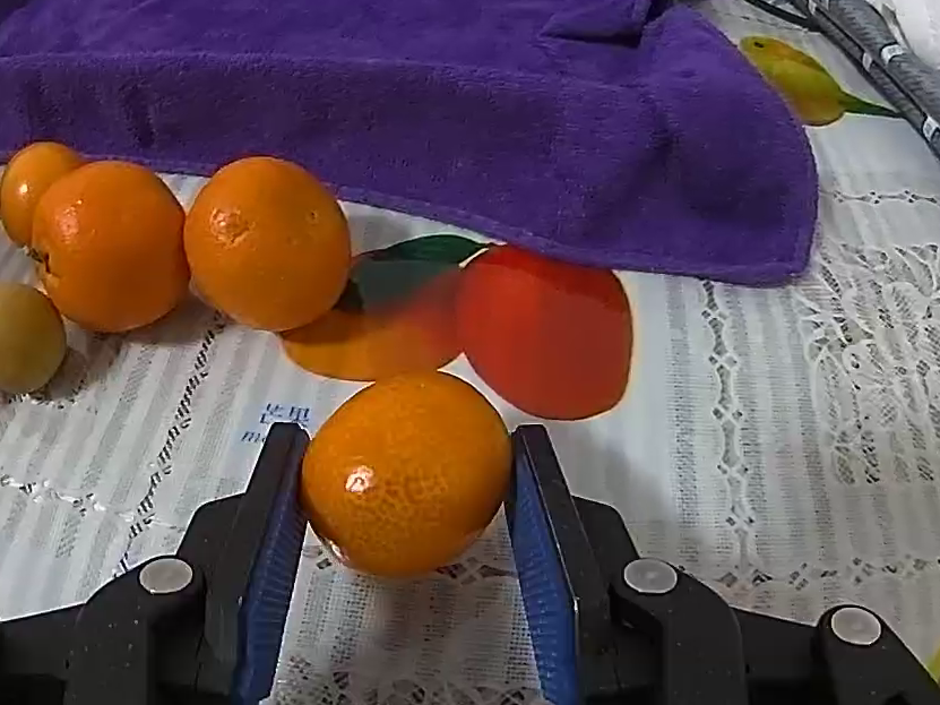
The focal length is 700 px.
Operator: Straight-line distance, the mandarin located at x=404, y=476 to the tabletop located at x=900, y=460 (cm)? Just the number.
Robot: 11.9
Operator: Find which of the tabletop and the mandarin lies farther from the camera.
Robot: tabletop
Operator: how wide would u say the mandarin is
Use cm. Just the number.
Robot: 3.4
